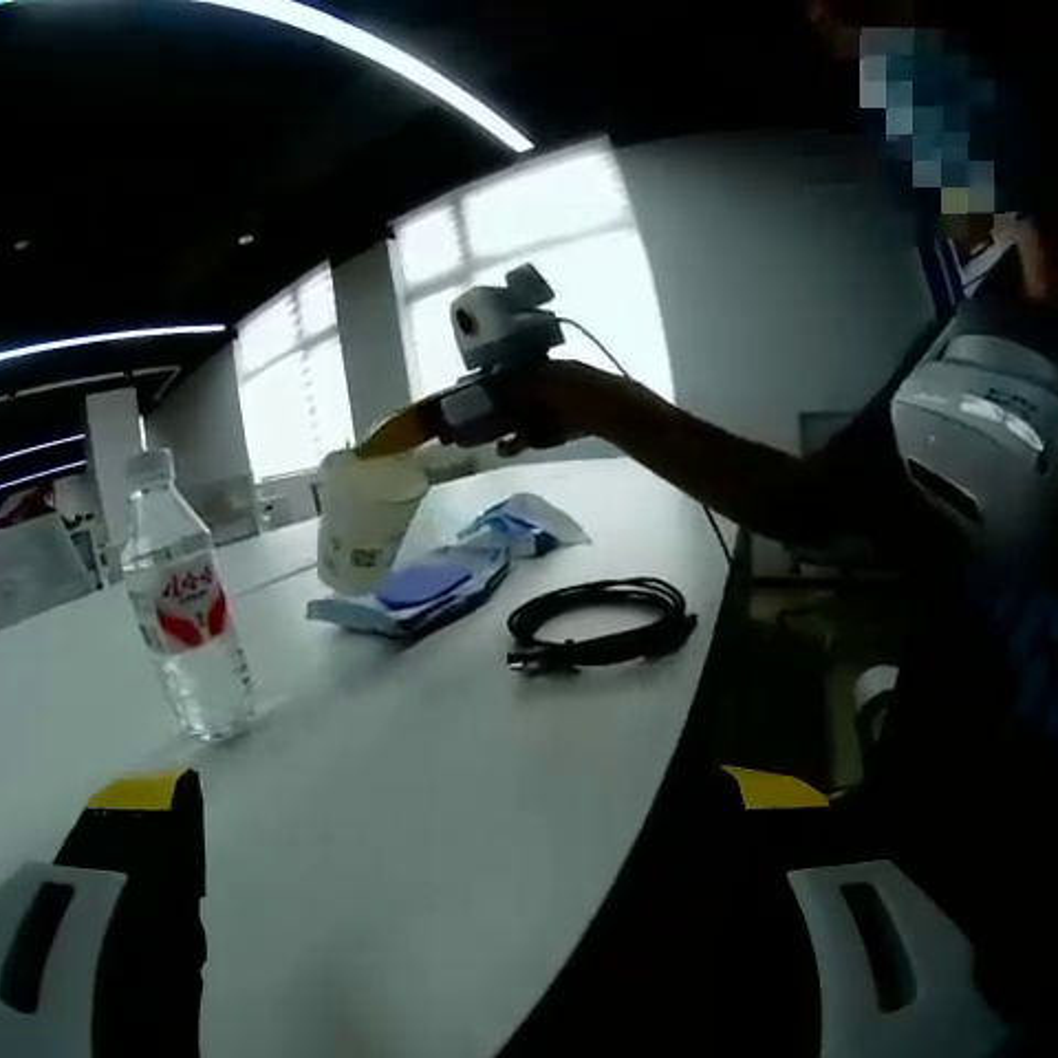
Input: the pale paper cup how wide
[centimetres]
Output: 6.0 cm.
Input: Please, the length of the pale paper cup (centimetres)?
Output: 8.7 cm.
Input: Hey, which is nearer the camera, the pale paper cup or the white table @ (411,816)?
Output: The white table.
